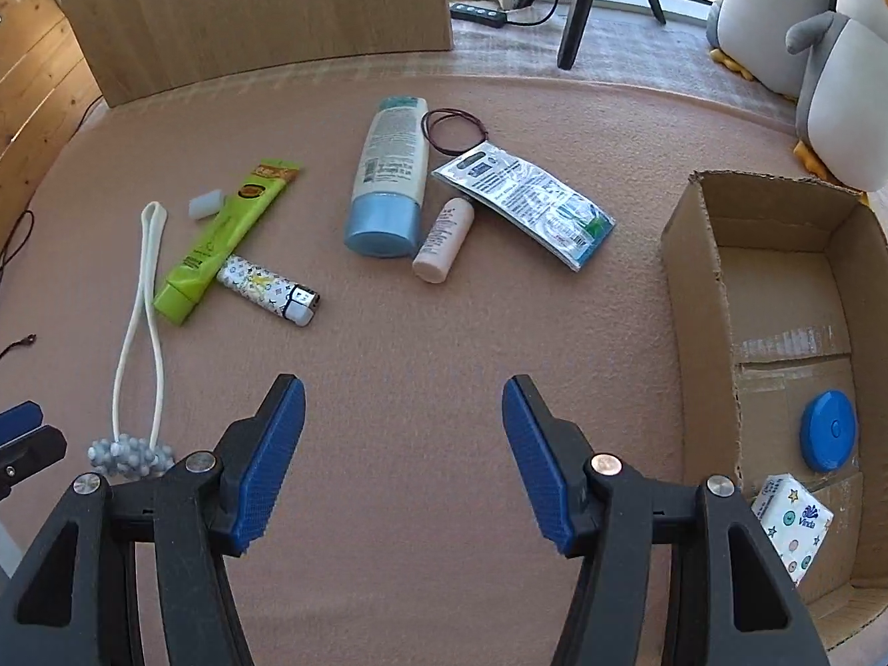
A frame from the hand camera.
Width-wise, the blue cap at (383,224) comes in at 4.4 cm.
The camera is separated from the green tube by 25.8 cm.
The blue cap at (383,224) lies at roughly 23.7 cm from the camera.
